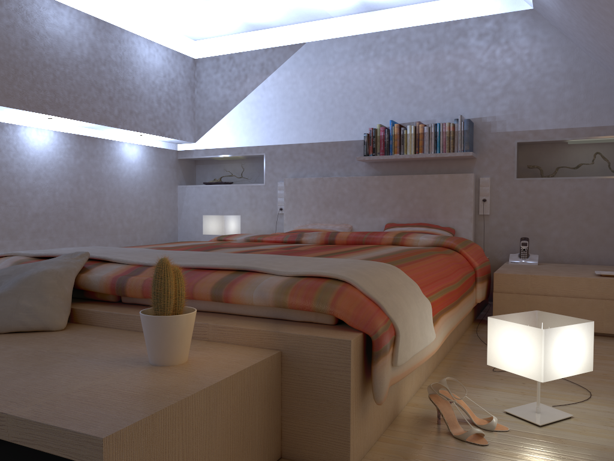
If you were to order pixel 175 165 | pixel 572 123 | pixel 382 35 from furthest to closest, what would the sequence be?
pixel 175 165
pixel 382 35
pixel 572 123

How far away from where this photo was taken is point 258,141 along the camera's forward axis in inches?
197

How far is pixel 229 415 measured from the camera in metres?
1.26

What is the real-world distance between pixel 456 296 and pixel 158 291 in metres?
1.51

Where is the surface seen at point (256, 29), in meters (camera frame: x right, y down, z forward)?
(-0.47, -1.86, 4.94)

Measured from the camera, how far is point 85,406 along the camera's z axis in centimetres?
106

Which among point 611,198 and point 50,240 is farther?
point 50,240

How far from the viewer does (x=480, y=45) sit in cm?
412

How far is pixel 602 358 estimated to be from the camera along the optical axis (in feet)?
8.36

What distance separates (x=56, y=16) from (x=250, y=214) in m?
2.25

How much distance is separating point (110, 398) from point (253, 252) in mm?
1501

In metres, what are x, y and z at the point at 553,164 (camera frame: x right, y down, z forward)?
(1.94, -0.52, 4.19)

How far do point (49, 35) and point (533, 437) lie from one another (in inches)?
153

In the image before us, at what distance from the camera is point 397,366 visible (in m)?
1.56

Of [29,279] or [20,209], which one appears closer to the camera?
[29,279]

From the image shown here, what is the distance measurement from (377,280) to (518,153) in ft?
10.1

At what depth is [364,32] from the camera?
452 centimetres

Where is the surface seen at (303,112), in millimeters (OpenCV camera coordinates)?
(-30, -1060, 4786)

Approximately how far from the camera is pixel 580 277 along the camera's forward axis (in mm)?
3045

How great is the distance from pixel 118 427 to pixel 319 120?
4016mm

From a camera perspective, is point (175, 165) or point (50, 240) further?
point (175, 165)

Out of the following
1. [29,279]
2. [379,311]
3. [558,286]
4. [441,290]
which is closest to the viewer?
[379,311]

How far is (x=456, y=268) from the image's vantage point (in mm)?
2679
